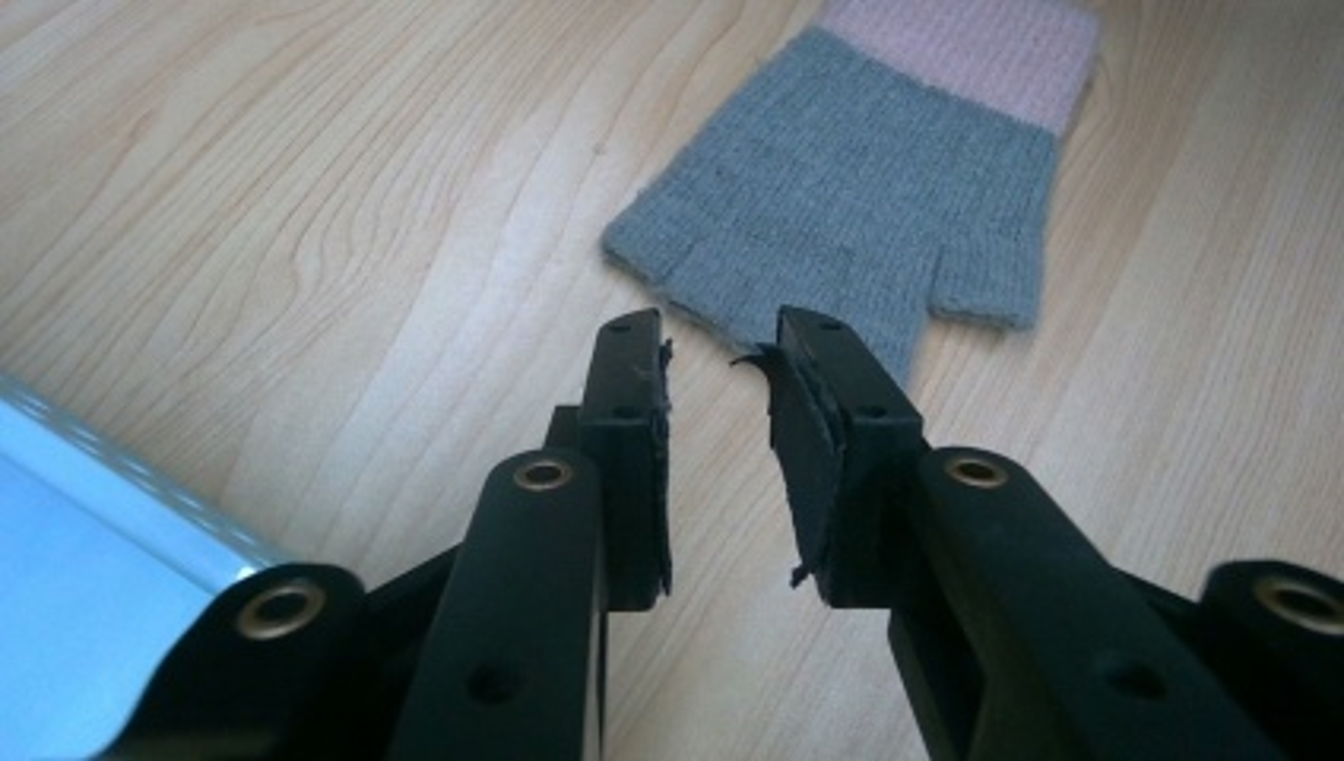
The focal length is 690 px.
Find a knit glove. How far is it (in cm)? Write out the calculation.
Position in the image: (847, 201)
Edge pixels: (701, 130), (1048, 204)
Size in the image = √((1048 − 701)² + (204 − 130)²) = 355 px
Real size ≈ 10.8 cm
Distance = focal length × real size ÷ size in the image = 690 × 10.8 ÷ 355 = 21.0 cm
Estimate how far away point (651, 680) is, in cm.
15.9
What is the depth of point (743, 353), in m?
0.188
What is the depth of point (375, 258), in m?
0.194
